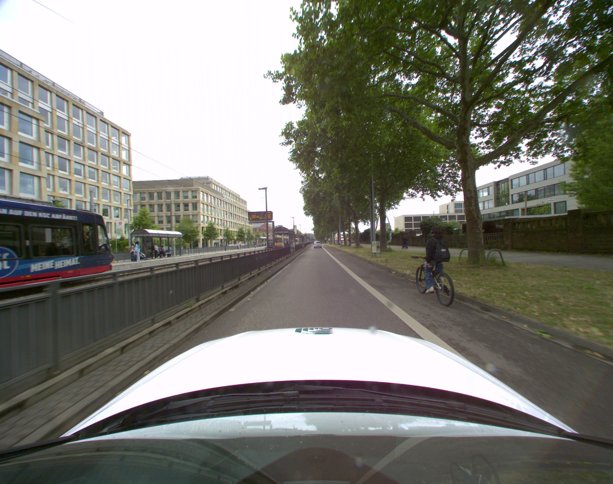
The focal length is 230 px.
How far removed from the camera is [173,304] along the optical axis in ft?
14.3

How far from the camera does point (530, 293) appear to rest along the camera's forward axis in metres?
5.40

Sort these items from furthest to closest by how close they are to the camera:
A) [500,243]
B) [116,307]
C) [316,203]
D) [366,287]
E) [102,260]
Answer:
[316,203]
[500,243]
[102,260]
[366,287]
[116,307]

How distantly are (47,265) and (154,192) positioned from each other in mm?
74911

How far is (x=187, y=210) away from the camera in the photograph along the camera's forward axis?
71.3 meters

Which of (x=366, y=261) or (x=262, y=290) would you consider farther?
(x=366, y=261)

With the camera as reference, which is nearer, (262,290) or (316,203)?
(262,290)

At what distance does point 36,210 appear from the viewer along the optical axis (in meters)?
8.74

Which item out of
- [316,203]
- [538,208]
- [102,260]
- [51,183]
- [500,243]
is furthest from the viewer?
[538,208]

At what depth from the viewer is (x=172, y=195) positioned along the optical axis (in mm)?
71231

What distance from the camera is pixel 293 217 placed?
102 feet

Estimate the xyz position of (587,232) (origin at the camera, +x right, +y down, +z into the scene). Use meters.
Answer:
(15.72, -0.46, 13.05)

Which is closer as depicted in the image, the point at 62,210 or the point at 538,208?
the point at 62,210

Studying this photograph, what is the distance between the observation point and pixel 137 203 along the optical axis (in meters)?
71.3

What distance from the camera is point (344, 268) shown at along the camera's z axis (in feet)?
40.5

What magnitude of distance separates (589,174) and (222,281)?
3201 centimetres

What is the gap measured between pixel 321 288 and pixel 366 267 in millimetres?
5535

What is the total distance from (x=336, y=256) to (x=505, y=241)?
13.8 m

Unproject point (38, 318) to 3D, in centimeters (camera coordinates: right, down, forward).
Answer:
(-266, 75, 224)

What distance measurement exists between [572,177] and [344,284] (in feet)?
91.9

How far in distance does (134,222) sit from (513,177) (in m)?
82.8

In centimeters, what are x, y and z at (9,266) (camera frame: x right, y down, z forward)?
(-1031, 88, 785)

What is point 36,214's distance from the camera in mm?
8738
